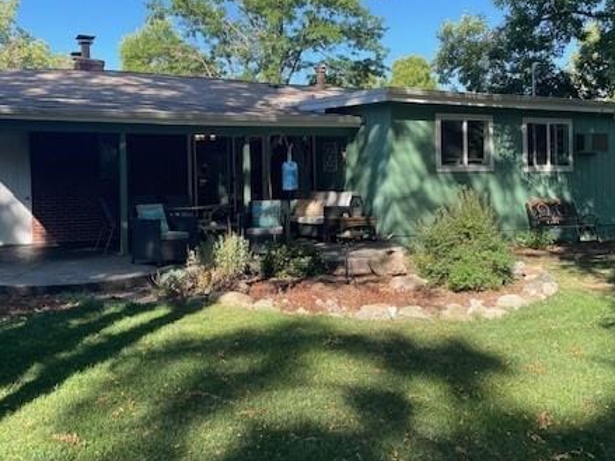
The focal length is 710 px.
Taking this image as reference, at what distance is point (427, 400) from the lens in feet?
14.6

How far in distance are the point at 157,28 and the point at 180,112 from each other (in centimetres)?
2718

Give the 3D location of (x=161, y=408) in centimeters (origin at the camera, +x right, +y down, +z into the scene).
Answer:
(-87, 106, 425)

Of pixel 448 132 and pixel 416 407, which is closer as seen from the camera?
pixel 416 407

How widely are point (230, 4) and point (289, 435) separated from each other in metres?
33.6

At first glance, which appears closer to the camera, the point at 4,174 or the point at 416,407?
the point at 416,407

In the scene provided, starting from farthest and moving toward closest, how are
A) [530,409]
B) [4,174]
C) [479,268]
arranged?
[4,174], [479,268], [530,409]

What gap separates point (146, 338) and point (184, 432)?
2001mm

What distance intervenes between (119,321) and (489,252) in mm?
3851

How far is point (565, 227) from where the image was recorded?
47.0ft

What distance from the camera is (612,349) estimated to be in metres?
5.64

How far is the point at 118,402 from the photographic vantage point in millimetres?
4354

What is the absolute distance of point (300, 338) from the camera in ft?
19.2

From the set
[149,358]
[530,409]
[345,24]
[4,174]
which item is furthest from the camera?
[345,24]

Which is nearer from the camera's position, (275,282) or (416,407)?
(416,407)

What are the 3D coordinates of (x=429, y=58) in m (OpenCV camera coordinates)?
(7.26, -10.30, 42.43)

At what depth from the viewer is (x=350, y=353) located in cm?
543

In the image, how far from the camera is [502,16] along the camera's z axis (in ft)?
73.4

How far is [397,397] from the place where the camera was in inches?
177

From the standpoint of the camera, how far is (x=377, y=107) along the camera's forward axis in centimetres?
1231

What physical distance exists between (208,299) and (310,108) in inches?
271

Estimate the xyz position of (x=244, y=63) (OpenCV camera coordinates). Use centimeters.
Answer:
(-316, -837, 3519)

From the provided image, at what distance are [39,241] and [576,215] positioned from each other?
1025 centimetres
